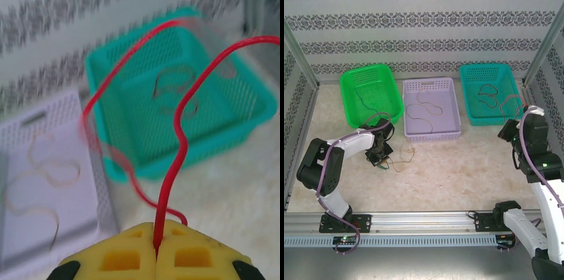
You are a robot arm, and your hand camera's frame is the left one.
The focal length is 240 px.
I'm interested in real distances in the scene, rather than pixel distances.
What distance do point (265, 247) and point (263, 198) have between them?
7.1cm

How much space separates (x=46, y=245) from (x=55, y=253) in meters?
0.122

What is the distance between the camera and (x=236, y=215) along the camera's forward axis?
1.170 feet

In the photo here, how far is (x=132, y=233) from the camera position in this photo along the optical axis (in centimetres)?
8.1

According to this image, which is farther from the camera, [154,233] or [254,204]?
[254,204]

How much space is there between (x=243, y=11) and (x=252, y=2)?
0.139ft

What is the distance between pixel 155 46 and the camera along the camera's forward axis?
56.0cm

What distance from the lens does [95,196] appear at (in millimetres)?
368

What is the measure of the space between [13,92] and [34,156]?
7.09 inches

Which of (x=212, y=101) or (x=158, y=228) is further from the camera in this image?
(x=212, y=101)

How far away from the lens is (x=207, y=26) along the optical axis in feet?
1.509

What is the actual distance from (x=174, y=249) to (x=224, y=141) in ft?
0.888

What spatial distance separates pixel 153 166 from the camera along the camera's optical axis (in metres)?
0.332

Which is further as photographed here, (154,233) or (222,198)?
(222,198)

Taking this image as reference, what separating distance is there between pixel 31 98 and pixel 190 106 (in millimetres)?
420

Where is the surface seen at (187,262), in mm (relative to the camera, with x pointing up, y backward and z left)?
(-37, -72, -14)

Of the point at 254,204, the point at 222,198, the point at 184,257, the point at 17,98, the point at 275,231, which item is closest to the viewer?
the point at 184,257

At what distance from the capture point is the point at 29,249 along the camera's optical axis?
45.3 cm

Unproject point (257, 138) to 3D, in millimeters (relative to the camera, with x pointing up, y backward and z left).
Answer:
(3, -410, -206)

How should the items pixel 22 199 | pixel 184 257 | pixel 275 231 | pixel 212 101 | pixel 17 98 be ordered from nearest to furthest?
pixel 184 257 → pixel 275 231 → pixel 212 101 → pixel 22 199 → pixel 17 98

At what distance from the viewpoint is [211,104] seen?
481mm

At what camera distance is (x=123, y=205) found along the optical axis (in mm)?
434

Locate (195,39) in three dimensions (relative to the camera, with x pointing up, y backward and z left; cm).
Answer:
(22.3, -53.1, -12.4)
